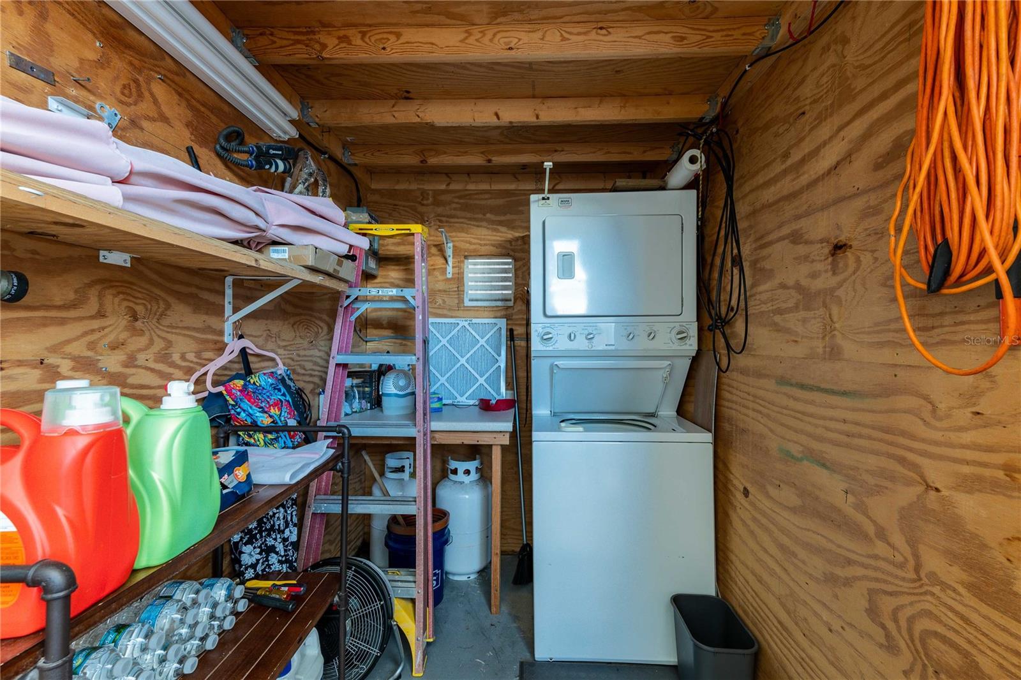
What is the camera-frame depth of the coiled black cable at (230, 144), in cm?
132.9
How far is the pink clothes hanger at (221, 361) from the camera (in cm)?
134.8
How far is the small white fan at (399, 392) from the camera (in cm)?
204.9
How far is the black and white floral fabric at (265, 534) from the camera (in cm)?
144.5
